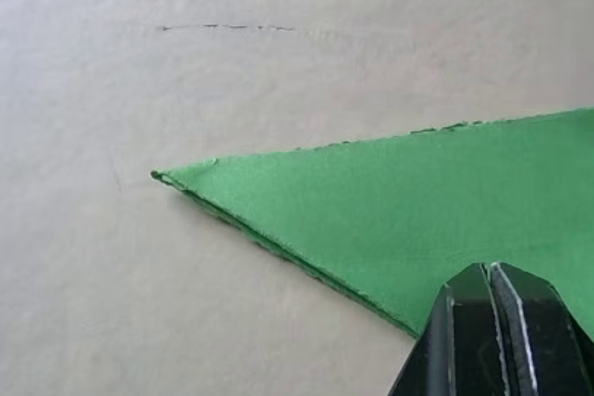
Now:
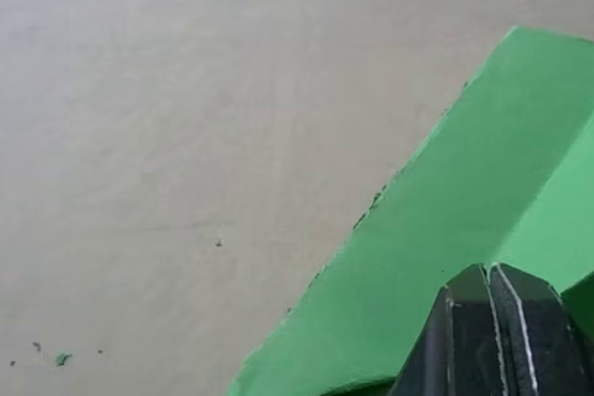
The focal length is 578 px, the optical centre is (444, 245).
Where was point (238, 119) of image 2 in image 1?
[5, 369]
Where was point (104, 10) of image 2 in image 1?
out of view
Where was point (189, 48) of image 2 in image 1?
out of view
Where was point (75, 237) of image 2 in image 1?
out of view
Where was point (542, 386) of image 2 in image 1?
on the gripper
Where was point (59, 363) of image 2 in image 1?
out of view
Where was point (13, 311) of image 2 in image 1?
out of view
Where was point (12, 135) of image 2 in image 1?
out of view
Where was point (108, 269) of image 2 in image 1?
out of view
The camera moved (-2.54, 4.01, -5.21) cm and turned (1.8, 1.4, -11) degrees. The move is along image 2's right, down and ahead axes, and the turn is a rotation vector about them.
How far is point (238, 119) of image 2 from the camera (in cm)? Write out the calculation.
Same point in image 1: (5, 369)
Lens distortion: too large to triangulate
Depth by eye ≈ 14.2 cm
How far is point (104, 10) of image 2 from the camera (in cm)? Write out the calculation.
Same point in image 1: out of view, so can't triangulate
Depth by eye ≈ 15.2 cm
